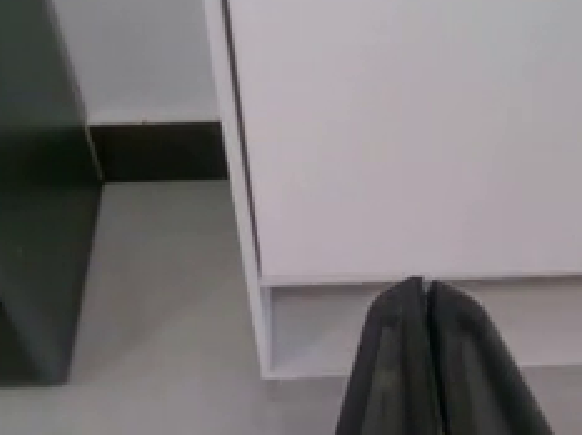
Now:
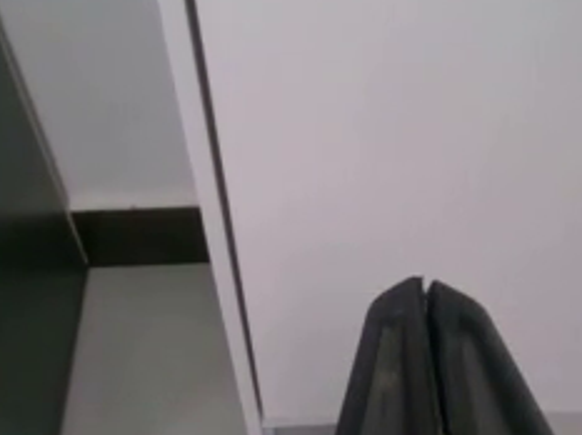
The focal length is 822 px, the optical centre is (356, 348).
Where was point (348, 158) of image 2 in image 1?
[334, 6]
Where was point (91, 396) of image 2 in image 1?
[108, 290]
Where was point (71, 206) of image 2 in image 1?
[89, 120]
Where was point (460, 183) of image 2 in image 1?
[427, 32]
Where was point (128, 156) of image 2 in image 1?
[143, 72]
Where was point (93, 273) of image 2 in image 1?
[108, 188]
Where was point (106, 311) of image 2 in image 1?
[120, 221]
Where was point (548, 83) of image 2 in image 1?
out of view
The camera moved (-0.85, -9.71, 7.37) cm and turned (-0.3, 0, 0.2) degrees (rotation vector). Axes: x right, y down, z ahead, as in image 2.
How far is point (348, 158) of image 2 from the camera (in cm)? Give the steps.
Match in image 1: (334, 6)
Lens distortion: small
Without the rotation = (334, 6) rotated by (0.3, 0, -0.2) degrees = (333, 1)
Shift in y = 1 - 158 = -157 px
Pixels from centre = 1 - 348 = -347 px
Depth = (focal length * move down - pixels from centre * move ahead) / shift = (822 * (-9.71) - (-347) * 7.37) / (-157) = (-7981.62 - (-2557.39)) / (-157) = -5424.23 / (-157) = 34.5 cm
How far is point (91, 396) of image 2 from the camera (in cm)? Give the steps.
Match in image 1: (108, 290)
Lens distortion: small
Without the rotation = (108, 290) rotated by (0.3, 0, -0.2) degrees = (108, 287)
Shift in y = 287 - 396 = -109 px
Pixels from centre = 287 - 348 = -61 px
Depth = (focal length * move down - pixels from centre * move ahead) / shift = (822 * (-9.71) - (-61) * 7.37) / (-109) = (-7981.62 - (-449.57)) / (-109) = -7532.05 / (-109) = 69.1 cm
